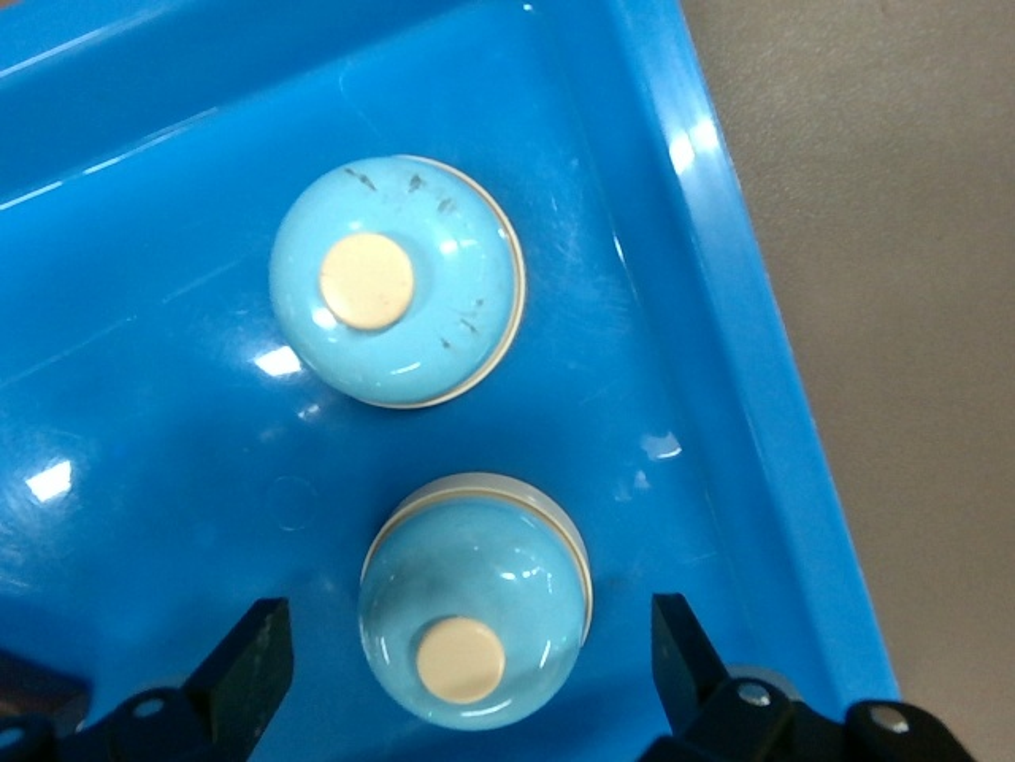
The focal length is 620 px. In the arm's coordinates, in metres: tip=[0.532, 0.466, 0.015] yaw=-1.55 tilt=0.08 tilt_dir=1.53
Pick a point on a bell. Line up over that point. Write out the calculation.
Bell: pixel (473, 604)
Spot straight below the gripper: (470, 607)
Offset right in the picture ≈ 0.003 m
Offset up in the picture ≈ 0.011 m
Picture right, in the arm's axes = (cos(yaw), sin(yaw)) = (cos(-1.55), sin(-1.55)) = (0.021, -1.000)
Picture up, in the arm's axes = (-sin(yaw), cos(yaw)) = (1.000, 0.021)
Move = offset right · picture right + offset up · picture up = 0.003 · (0.021, -1.000) + 0.011 · (1.000, 0.021) = (0.011, -0.003) m
Goal = tip + move = (0.532, 0.466) + (0.011, -0.003) = (0.543, 0.463) m
Length of the move = √(0.011² + (-0.003)²) = 0.011 m
Already lined up (within 0.02 m)? 0.011 < 0.02, so yes
